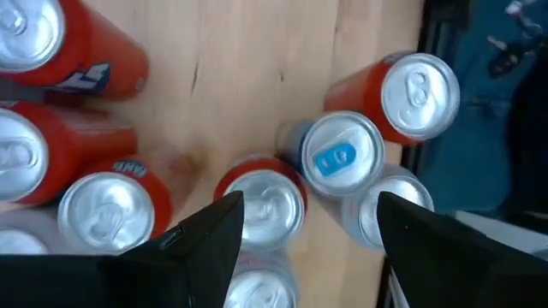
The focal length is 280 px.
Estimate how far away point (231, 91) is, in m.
0.281
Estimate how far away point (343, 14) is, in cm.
28.6
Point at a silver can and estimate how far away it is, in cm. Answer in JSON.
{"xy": [421, 89], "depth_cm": 17.8}
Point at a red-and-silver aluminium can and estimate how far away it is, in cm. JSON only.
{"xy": [263, 176], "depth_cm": 17.2}
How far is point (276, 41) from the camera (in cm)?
28.1
